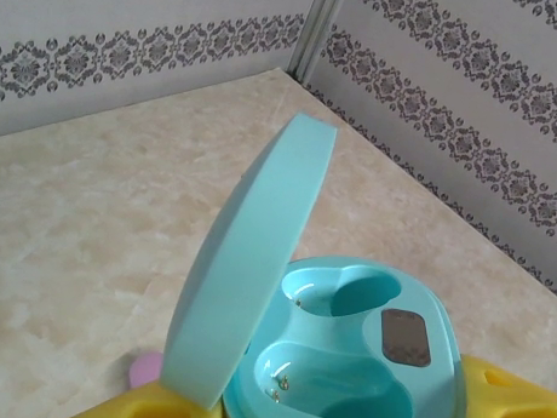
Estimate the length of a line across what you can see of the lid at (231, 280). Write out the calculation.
Physical size: about 4.8 cm
Opposite edges: (176, 392), (313, 119)
Size in the image = sqrt((313 - 176)^2 + (392 - 119)^2) = 305 px
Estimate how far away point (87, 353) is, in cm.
42.0
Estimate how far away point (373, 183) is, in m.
0.774
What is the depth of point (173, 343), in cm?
6.7
